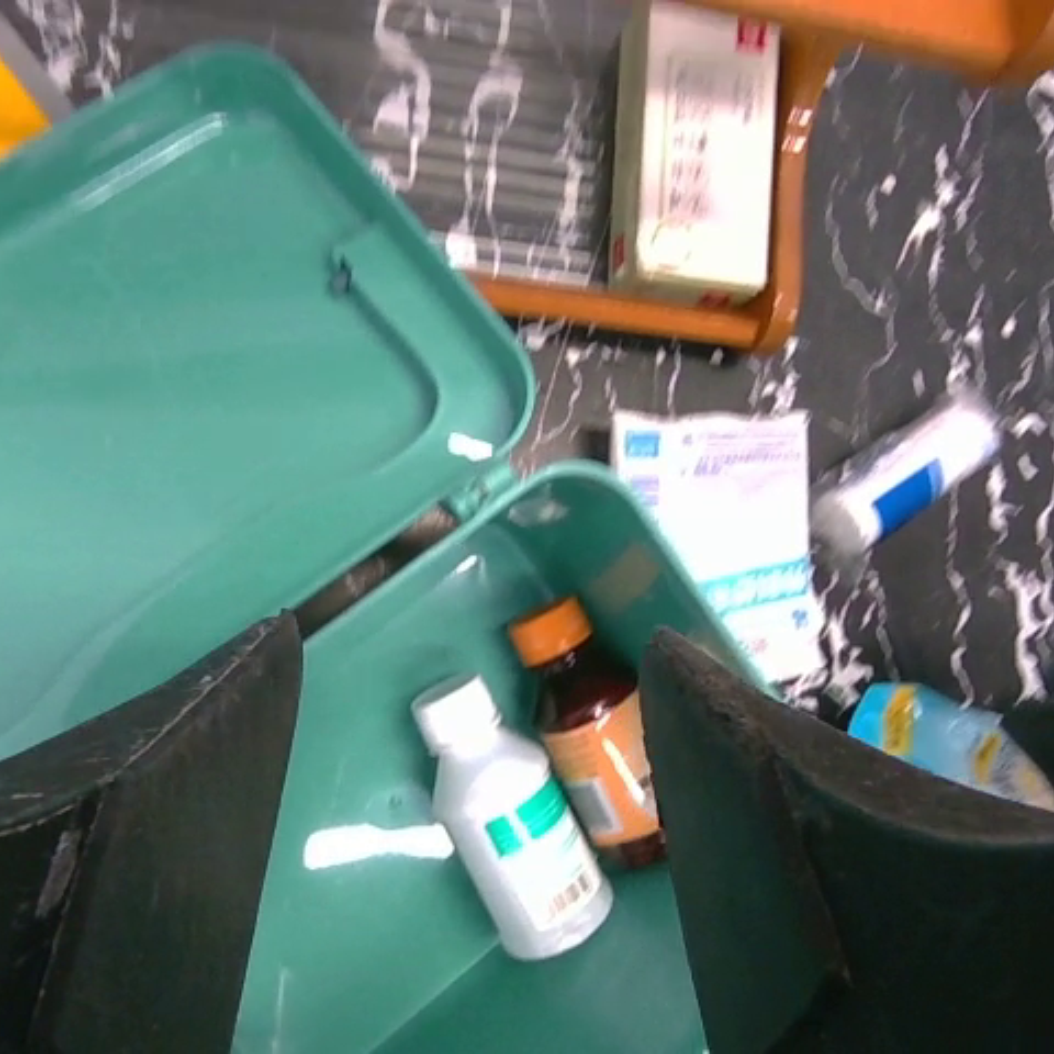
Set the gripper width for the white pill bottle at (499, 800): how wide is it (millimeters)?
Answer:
Best guess: 42 mm.
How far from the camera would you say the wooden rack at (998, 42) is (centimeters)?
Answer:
Close to 22.6 cm.
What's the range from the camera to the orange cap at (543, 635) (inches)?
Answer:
Somewhere near 12.6 in.
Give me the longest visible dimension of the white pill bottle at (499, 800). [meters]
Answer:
0.103 m, roughly.
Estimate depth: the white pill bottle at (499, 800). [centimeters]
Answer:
Approximately 30.2 cm.
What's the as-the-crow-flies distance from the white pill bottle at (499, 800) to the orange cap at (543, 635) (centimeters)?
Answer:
~6.1 cm
